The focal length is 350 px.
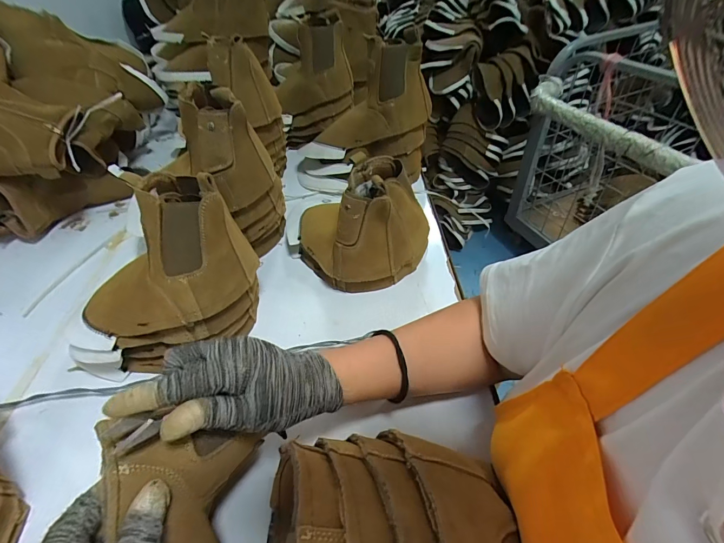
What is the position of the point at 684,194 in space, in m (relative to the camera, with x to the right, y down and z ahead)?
(0.172, -0.041, 0.189)

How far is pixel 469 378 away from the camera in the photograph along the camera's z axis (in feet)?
1.210

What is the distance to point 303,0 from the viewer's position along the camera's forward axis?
3.665ft

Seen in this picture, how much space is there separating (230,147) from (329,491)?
0.414 m

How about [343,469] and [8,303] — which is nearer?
[343,469]

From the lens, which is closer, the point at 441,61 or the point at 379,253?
the point at 379,253

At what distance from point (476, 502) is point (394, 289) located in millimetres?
309

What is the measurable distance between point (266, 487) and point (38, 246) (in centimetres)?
65.8

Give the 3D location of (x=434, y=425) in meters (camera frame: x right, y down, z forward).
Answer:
(0.078, 0.167, 0.385)

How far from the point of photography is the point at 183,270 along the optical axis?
1.260 feet

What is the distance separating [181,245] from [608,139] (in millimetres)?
1038

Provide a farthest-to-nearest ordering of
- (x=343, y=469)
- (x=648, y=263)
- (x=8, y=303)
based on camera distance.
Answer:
1. (x=8, y=303)
2. (x=343, y=469)
3. (x=648, y=263)

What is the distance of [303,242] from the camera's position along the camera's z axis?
552 mm

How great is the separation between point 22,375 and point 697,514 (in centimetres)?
66.5

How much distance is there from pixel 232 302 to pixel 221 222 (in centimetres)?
9.8

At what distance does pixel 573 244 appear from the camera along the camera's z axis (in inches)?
10.69

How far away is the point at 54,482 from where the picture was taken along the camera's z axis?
0.368m

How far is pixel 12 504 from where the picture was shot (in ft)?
1.095

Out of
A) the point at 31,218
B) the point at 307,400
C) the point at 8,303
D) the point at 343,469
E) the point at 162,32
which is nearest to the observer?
the point at 343,469

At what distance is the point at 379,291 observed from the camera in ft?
1.692

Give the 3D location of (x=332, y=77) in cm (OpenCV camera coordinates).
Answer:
(-6.3, -41.2, 75.2)

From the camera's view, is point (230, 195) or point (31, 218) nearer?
point (230, 195)

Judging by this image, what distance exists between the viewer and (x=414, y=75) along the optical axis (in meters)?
0.614
